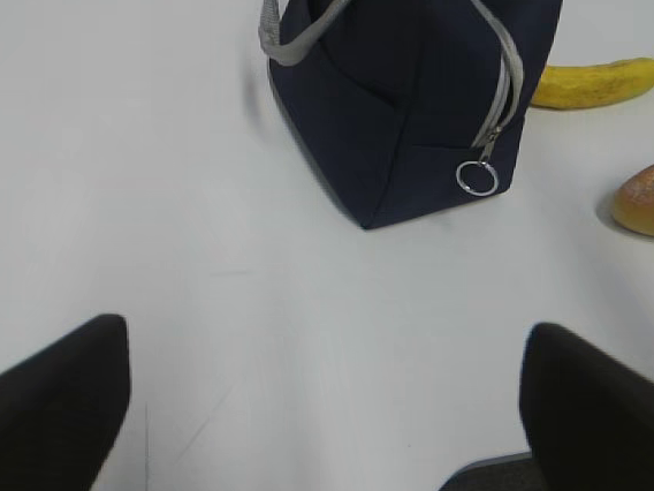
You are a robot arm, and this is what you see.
**what is distance of point <160, 342> to the camera**
Approx. 0.373 metres.

**For this image, determine the depth of point <382, 143>.**
Approx. 0.393 metres.

**what depth is point <187, 225> at**
Approx. 0.434 metres.

**Let me know the depth of point <185, 92>.**
Approx. 0.528 metres.

